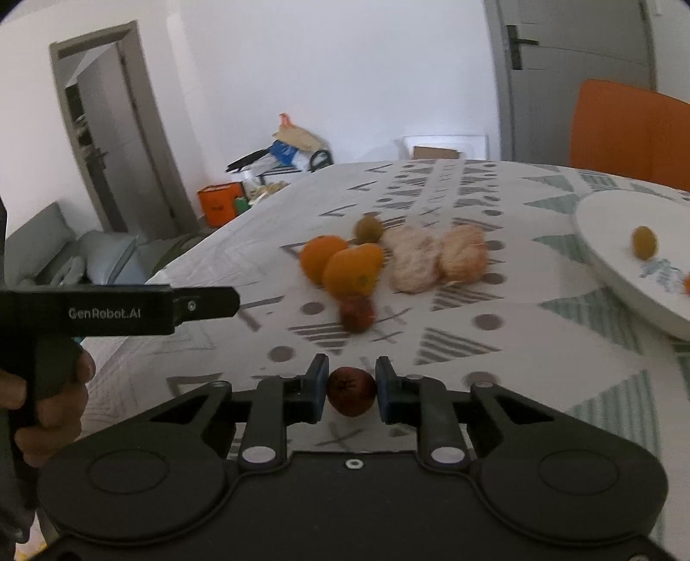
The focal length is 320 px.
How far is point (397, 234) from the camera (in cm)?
27.8
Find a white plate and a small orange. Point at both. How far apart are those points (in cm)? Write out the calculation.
White plate: at (607, 219), depth ≈ 21.7 cm
Small orange: at (315, 256), depth ≈ 24.7 cm
Gap in the image plane ≈ 25.8 cm
Depth gap = 24.7 - 21.7 = 3.0 cm
Distance = √(gap in the image plane² + depth gap²) = √(25.8² + 3.0²) = 26.0 cm
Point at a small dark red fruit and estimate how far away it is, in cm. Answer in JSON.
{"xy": [350, 388], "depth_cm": 11.7}
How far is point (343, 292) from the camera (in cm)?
22.2
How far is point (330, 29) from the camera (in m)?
1.374
